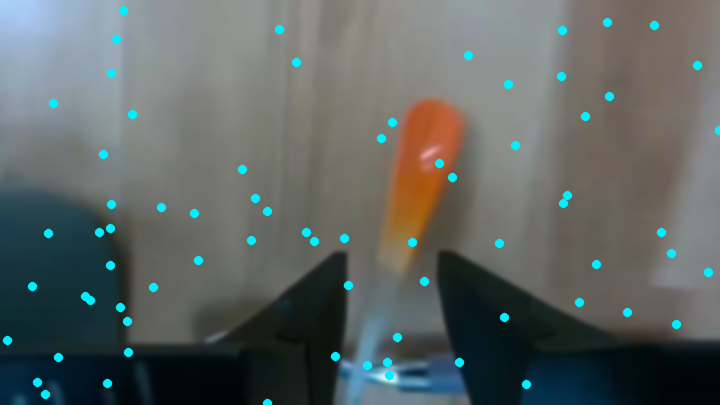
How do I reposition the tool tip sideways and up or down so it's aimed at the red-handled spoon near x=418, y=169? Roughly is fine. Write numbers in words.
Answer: right one centimetre; up three centimetres
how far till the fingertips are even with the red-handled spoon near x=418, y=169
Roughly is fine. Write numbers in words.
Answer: one centimetre
